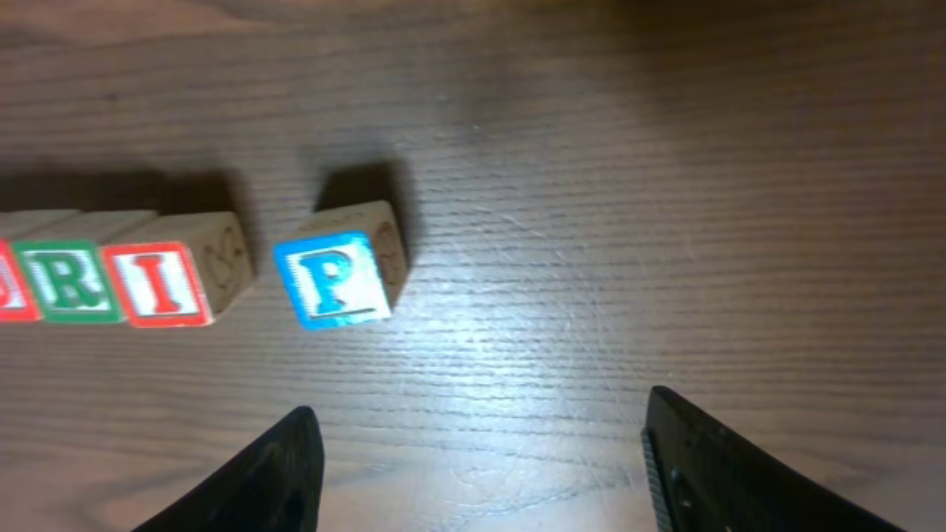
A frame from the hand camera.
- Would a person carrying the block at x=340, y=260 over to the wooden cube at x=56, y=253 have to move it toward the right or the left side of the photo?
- Left
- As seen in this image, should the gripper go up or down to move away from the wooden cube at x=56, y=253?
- Down
